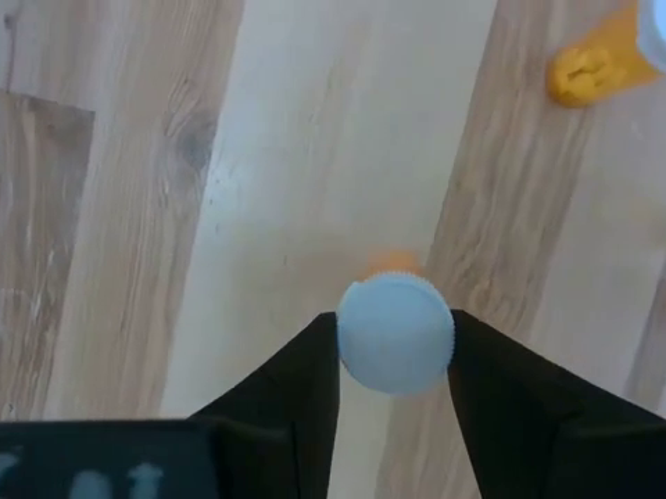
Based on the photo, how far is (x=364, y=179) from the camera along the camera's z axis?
0.169m

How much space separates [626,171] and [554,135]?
0.032 meters

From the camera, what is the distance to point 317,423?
0.073 meters

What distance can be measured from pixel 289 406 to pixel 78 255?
14.5 cm

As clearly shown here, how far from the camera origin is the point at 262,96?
0.547ft

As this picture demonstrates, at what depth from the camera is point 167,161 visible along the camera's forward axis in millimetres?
170

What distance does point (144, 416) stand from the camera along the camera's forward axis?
180 mm

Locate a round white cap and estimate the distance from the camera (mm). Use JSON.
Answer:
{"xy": [396, 334], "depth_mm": 99}

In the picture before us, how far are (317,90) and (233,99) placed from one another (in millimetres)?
31

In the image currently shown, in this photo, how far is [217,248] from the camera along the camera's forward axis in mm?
173

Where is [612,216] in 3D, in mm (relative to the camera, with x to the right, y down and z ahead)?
(108, -13, 168)

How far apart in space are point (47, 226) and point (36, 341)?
0.045 m

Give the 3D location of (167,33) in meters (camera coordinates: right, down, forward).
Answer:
(-0.060, -0.078, 0.165)

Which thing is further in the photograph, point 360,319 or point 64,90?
point 64,90

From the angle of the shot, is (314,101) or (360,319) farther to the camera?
(314,101)

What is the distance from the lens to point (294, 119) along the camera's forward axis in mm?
167

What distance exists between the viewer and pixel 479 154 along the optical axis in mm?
168
